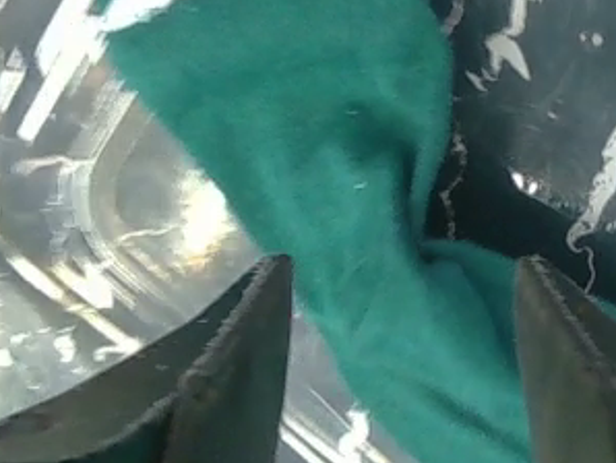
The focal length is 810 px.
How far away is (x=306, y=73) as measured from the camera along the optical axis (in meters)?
0.21

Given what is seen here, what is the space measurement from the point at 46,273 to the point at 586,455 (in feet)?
0.74

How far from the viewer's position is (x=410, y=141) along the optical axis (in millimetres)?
197

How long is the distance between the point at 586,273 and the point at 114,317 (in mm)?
153

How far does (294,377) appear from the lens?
10.25 inches

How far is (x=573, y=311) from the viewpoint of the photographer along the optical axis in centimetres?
10.9

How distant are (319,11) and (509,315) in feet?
0.28

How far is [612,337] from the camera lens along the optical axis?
97 millimetres

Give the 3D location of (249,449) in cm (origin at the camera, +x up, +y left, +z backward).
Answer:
(-2.9, 0.8, -11.3)

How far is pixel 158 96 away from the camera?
0.711ft

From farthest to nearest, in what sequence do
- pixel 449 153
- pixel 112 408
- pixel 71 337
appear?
pixel 71 337 → pixel 449 153 → pixel 112 408

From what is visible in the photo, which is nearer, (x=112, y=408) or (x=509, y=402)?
(x=112, y=408)

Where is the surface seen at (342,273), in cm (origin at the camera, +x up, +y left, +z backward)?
(-1.1, -0.9, -20.7)

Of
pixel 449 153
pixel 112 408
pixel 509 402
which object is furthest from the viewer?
pixel 449 153

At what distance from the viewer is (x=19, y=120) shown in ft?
0.86

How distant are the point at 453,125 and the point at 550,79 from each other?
2.8 cm

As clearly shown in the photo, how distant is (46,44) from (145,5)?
0.193 feet

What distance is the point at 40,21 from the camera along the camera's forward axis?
0.25 meters

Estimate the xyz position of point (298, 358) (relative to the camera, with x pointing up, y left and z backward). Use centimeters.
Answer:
(-3.9, 0.2, -25.7)

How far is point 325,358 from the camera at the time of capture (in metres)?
0.26

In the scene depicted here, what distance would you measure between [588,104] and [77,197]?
160 mm

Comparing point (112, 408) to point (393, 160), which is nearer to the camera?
point (112, 408)

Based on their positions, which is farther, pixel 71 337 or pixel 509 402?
pixel 71 337
